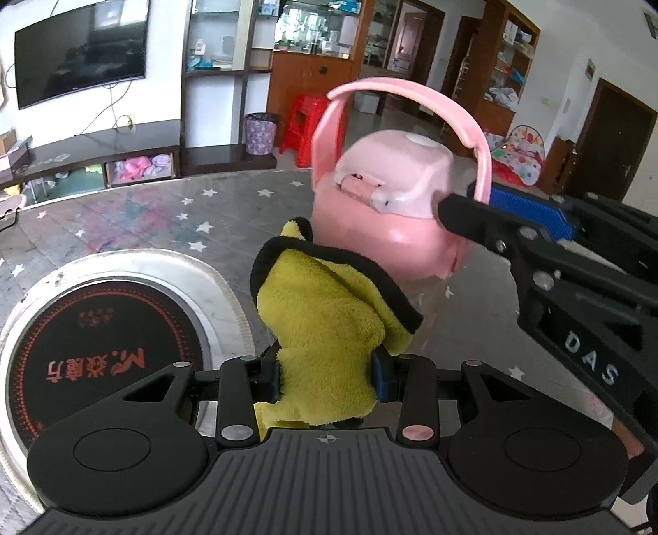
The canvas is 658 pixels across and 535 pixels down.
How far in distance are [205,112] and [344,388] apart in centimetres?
226.8

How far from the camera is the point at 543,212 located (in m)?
0.11

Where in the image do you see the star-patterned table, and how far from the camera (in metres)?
(165,214), 0.402 metres

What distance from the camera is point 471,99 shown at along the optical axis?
3046 mm

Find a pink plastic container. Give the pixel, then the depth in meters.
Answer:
(394, 194), 0.139 meters

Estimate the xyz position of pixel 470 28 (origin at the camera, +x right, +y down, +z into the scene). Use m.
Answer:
(2.259, -3.815, 3.338)

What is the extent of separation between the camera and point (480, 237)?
0.399 feet

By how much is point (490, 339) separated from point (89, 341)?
449mm

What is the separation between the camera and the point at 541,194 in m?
3.28

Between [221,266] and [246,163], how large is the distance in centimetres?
180.2

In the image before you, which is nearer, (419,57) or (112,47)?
(112,47)

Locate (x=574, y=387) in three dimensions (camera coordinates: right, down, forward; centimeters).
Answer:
(32.6, 15.6, 28.5)

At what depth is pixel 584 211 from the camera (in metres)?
0.10

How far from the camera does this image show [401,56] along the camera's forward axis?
4450 mm

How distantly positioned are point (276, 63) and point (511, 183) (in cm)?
296.0

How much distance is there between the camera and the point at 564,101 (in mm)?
2573

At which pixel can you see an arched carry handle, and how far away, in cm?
(425,98), 12.6 cm

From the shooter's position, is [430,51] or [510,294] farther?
[430,51]

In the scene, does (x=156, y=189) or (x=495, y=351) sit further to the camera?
(x=156, y=189)

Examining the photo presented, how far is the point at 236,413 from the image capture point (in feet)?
0.23

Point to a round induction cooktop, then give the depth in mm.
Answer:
(99,349), 235 mm

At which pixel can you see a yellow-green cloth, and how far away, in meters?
(325, 312), 0.112 meters
